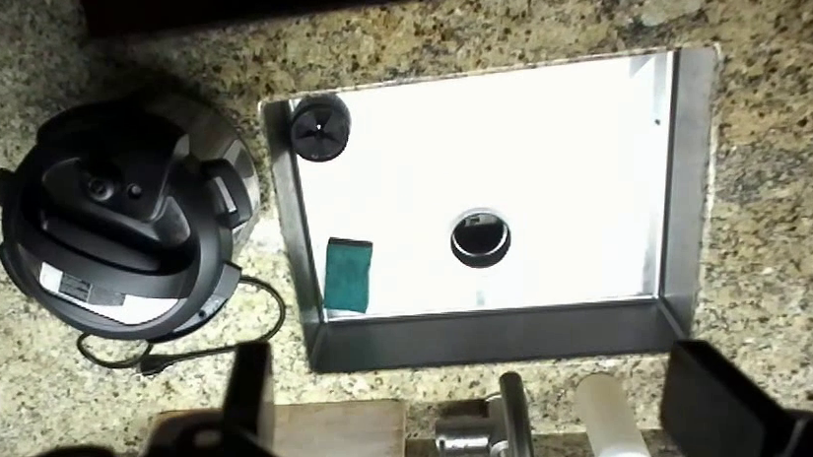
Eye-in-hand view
Prompt: Could a parallel gripper set to 60 cm close around the black pressure cooker @ [127, 222]?
(A) Yes (B) No
Response: A

Prompt: How far are the soap bottle @ [610, 428] and the black pressure cooker @ [127, 222] from each other?
(A) 19 cm (B) 63 cm (C) 35 cm (D) 116 cm
Response: B

Prompt: Tell me how far into the scene the sink @ [488, 334] sits, measured from the camera.
(A) 108 cm (B) 152 cm (C) 55 cm (D) 77 cm
Response: A

Prompt: I'm trying to tell which is farther from the camera, the faucet @ [515, 448] or the soap bottle @ [610, 428].
(A) the faucet (B) the soap bottle
Response: B

